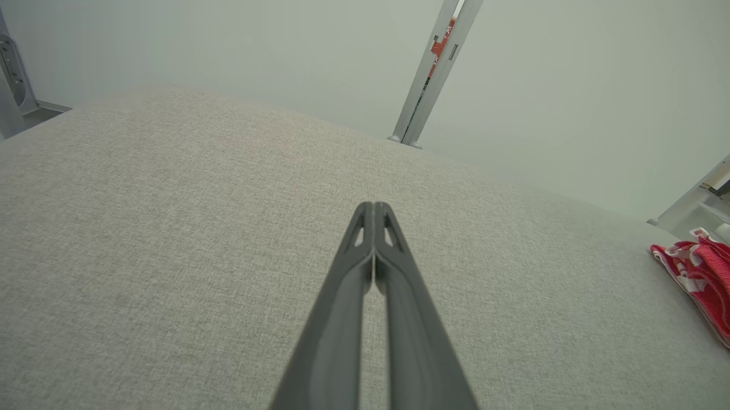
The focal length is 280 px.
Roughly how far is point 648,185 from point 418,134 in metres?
0.782

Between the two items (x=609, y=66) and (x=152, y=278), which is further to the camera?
(x=609, y=66)

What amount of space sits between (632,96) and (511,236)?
0.720 meters

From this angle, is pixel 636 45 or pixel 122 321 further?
pixel 636 45

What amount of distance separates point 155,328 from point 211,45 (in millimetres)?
700

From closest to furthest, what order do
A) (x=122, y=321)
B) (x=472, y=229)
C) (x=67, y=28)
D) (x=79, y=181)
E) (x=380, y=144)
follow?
1. (x=122, y=321)
2. (x=79, y=181)
3. (x=472, y=229)
4. (x=380, y=144)
5. (x=67, y=28)

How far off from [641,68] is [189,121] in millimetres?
981

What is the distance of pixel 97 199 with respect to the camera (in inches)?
8.16

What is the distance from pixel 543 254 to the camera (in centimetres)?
31.1

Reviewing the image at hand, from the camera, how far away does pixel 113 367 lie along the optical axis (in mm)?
140

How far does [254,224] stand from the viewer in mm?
228

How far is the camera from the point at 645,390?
216 mm

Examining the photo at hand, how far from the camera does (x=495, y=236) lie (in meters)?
0.311

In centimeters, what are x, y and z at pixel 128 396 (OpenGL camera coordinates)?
(-12.0, -10.2, -13.4)

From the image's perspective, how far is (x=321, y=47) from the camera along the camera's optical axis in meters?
0.652

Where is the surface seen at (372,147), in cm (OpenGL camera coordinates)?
(1.1, 7.0, -40.1)

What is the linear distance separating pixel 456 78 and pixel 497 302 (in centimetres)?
60.2

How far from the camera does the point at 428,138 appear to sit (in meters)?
0.783

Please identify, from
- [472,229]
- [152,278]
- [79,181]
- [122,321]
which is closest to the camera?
[122,321]

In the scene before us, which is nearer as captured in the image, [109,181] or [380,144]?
[109,181]

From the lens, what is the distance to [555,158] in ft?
2.663

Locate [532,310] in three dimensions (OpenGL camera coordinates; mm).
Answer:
(150, -102, -243)

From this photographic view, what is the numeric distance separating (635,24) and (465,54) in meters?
0.390
